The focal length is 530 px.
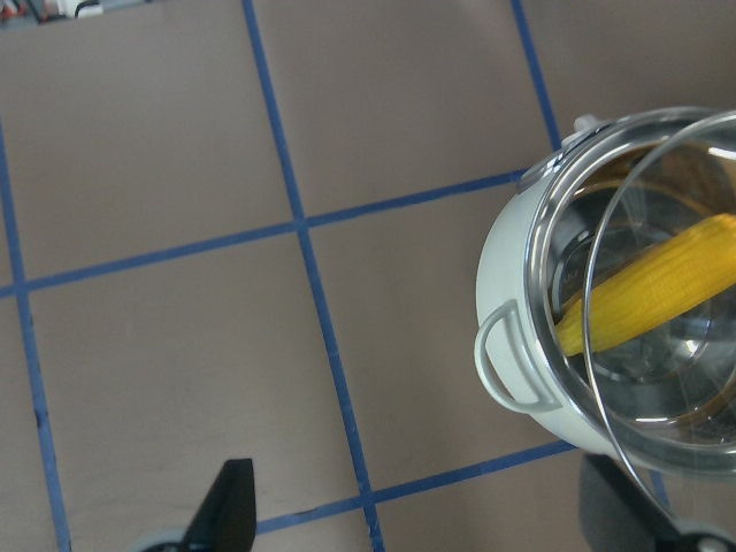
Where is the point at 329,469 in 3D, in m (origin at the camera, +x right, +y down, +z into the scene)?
(-0.035, 0.159, 0.434)

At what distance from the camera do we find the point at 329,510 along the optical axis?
0.429 meters

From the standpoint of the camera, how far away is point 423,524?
0.431 meters

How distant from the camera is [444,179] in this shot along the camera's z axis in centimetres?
47.5

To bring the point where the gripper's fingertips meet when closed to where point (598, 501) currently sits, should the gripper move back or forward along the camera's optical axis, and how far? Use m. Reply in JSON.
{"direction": "back", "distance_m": 0.027}

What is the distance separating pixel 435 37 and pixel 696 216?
274 millimetres

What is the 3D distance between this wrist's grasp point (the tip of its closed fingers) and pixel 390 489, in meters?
0.297

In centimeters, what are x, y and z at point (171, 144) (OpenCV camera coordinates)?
(-17.7, -11.5, 46.7)

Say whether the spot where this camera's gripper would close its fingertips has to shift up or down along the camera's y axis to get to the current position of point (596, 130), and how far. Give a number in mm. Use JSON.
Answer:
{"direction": "up", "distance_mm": 157}

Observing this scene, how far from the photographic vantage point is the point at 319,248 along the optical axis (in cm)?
46.0

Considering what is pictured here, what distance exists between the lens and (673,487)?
17.57 inches

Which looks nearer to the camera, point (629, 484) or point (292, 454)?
point (629, 484)

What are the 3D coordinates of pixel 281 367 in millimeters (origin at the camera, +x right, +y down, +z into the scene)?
(-77, 77, 444)

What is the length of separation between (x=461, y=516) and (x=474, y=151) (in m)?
0.313

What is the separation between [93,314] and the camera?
44.3 cm

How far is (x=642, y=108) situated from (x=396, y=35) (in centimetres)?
23.9

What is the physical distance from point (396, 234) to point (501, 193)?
0.102m

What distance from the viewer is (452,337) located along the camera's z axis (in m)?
0.455

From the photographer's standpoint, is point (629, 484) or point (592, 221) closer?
point (629, 484)

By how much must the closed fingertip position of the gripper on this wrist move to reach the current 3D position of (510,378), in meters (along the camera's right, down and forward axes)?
(0.081, 0.012, 0.202)

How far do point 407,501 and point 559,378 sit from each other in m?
0.186

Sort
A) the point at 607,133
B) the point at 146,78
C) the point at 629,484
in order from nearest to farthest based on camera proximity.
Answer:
the point at 629,484 → the point at 607,133 → the point at 146,78

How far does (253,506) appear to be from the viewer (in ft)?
0.477

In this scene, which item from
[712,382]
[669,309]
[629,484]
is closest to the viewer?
[629,484]

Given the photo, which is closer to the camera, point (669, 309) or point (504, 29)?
point (669, 309)

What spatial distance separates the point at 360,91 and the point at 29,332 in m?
0.350

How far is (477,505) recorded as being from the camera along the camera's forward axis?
43.6 centimetres
